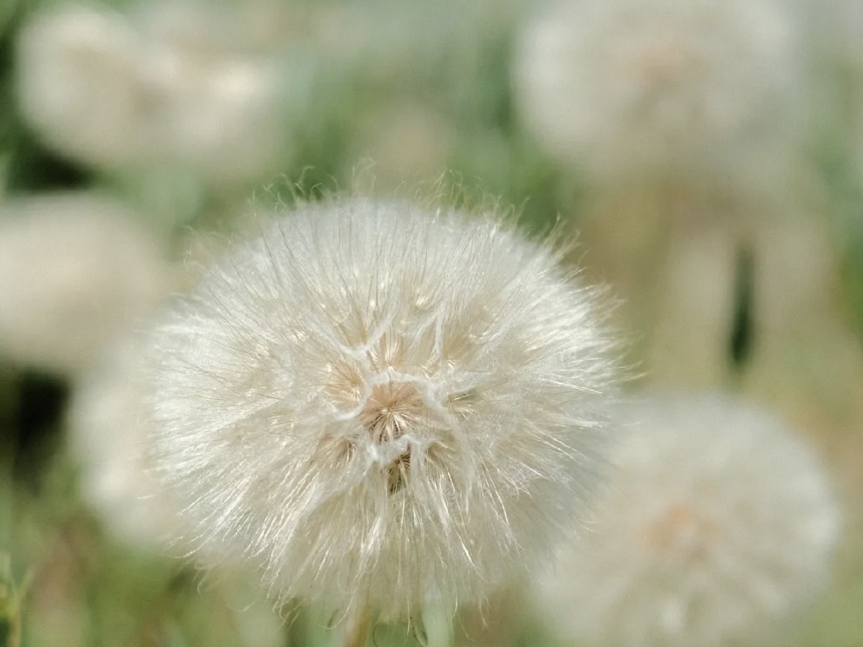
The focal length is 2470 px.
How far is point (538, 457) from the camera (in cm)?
39.7
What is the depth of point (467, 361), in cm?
40.3
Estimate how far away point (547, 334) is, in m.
0.408
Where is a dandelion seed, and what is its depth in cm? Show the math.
Pixel: (384, 405)
Edge pixels: (157, 413), (603, 395)
Apparent size = sqrt((603 - 157)^2 + (413 - 395)^2) = 446 px
True size: about 7.3 cm
Distance = focal length * true size / apparent size = 2470 * 7.3 / 446 = 40.4 cm
